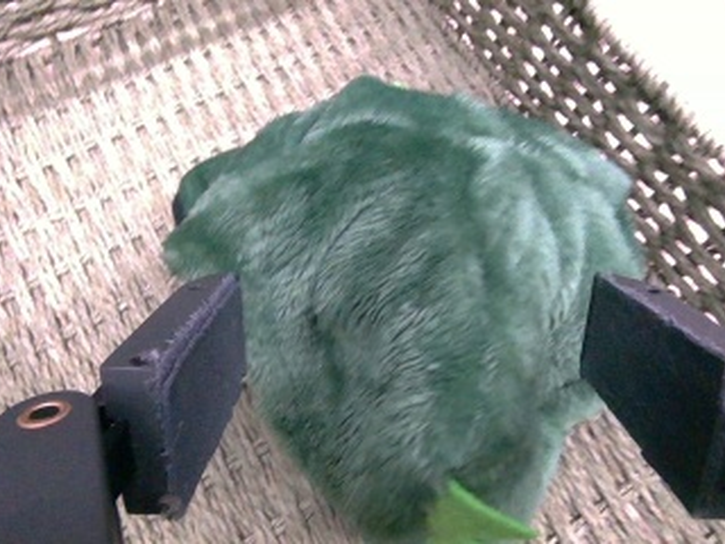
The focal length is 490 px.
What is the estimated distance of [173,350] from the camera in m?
0.07

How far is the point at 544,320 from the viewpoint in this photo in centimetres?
11.4

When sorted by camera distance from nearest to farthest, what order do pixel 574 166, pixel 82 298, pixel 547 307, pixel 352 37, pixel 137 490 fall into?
1. pixel 137 490
2. pixel 547 307
3. pixel 574 166
4. pixel 82 298
5. pixel 352 37

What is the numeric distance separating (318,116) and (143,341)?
9.5 cm

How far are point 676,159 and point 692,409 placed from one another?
0.376 ft

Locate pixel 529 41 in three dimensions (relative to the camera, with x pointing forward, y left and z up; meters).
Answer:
(0.196, -0.067, 0.093)

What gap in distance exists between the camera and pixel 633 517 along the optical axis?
0.569ft

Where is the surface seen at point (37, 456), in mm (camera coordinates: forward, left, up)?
(56, 37, -21)

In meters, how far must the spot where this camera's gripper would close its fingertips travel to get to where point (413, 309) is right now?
0.003

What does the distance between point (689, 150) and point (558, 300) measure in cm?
7.3

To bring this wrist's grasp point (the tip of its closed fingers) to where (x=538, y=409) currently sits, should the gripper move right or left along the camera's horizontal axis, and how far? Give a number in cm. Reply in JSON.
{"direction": "right", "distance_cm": 3.1}

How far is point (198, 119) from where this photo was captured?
0.23 m

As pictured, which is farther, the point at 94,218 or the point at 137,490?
the point at 94,218

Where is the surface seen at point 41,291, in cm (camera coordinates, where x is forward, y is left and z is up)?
(20.0, 13.0, -0.8)

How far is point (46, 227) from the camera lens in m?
0.21

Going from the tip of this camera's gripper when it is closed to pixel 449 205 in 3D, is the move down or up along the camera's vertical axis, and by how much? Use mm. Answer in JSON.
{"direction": "up", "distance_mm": 24}

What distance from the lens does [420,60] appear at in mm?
238

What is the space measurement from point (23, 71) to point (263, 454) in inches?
8.41

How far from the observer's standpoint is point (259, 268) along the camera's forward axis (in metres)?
0.13

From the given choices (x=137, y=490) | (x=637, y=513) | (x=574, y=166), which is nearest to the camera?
(x=137, y=490)

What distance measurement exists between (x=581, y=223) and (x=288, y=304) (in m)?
0.08

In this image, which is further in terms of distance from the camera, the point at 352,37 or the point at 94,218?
the point at 352,37

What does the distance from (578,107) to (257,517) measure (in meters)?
0.19

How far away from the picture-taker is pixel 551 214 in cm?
12.8

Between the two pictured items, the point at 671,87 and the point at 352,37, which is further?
the point at 352,37

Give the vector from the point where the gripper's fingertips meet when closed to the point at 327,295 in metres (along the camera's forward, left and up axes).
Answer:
(0.009, 0.020, 0.002)

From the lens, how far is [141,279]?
20.2 centimetres
